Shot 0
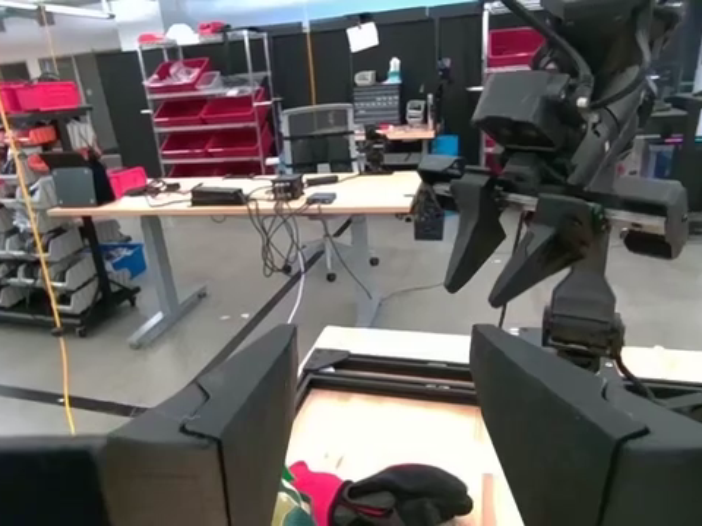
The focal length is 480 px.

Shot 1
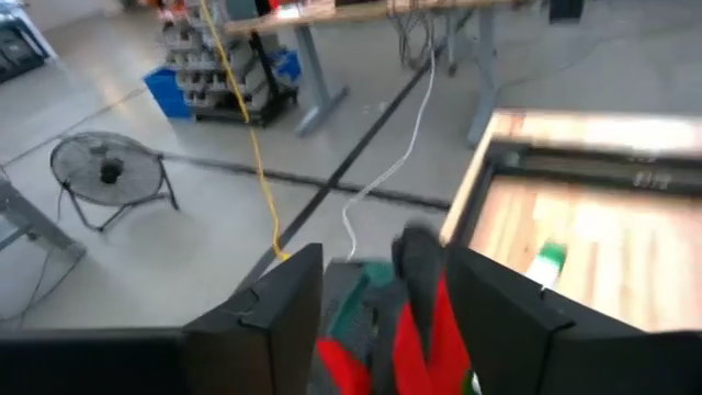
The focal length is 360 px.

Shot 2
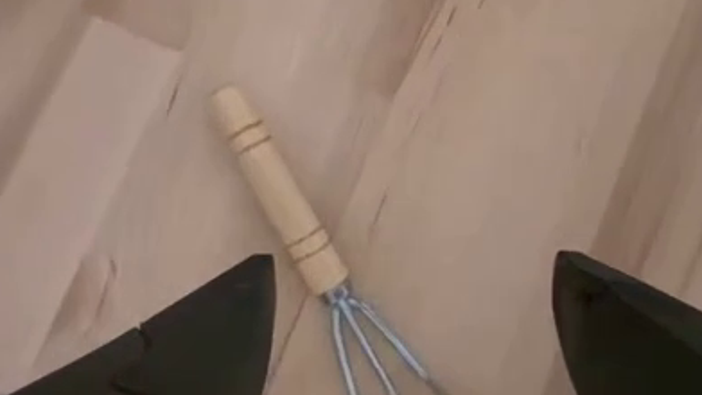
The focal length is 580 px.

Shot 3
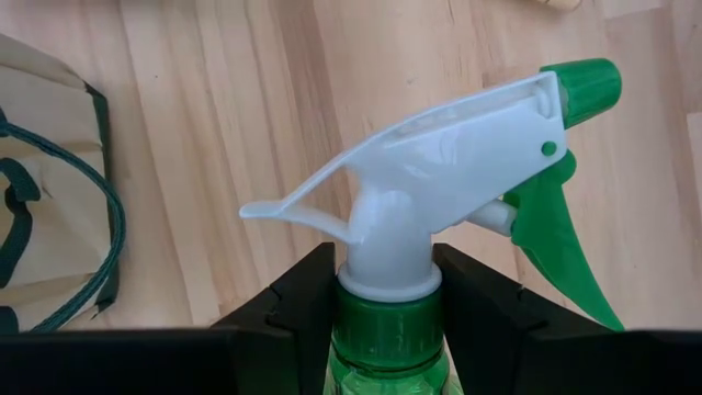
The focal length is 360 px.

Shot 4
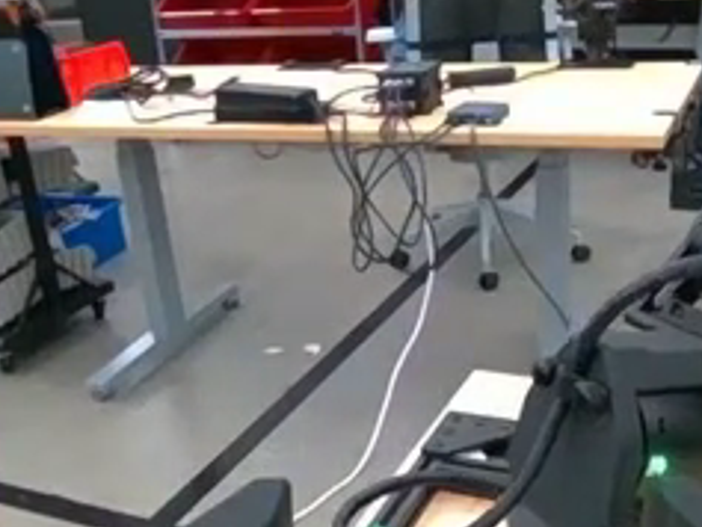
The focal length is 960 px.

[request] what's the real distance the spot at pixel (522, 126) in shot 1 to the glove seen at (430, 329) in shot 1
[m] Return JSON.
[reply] {"estimate_m": 0.52}
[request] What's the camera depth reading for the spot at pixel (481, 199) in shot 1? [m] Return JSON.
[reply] {"estimate_m": 0.49}
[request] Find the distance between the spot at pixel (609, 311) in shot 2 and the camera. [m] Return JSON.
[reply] {"estimate_m": 0.09}
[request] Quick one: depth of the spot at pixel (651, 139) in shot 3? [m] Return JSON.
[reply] {"estimate_m": 0.26}
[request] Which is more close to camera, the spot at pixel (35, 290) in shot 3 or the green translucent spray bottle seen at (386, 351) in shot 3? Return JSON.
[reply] {"estimate": "green translucent spray bottle seen at (386, 351) in shot 3"}
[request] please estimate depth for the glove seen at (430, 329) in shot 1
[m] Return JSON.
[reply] {"estimate_m": 0.19}
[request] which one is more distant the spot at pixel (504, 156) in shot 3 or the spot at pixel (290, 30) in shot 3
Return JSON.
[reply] {"estimate": "spot at pixel (290, 30) in shot 3"}
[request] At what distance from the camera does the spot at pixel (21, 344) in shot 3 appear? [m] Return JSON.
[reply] {"estimate_m": 0.04}
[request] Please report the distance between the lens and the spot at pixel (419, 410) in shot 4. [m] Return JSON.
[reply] {"estimate_m": 2.52}
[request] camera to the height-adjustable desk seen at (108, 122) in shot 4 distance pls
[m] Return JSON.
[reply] {"estimate_m": 2.37}
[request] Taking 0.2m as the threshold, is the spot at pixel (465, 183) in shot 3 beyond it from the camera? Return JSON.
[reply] {"estimate": false}
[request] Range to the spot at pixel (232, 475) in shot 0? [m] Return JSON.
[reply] {"estimate_m": 0.06}
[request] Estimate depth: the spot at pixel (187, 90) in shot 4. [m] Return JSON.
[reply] {"estimate_m": 2.58}
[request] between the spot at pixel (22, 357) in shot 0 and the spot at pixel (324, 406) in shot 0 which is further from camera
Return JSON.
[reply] {"estimate": "spot at pixel (22, 357) in shot 0"}
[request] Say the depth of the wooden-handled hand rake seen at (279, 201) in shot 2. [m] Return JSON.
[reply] {"estimate_m": 0.24}
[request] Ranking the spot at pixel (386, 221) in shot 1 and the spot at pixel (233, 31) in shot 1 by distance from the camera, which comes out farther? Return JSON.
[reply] {"estimate": "spot at pixel (233, 31) in shot 1"}
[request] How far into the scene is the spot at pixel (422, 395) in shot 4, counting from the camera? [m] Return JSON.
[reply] {"estimate_m": 2.60}
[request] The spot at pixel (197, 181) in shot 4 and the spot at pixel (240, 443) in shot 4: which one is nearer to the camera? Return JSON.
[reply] {"estimate": "spot at pixel (240, 443) in shot 4"}
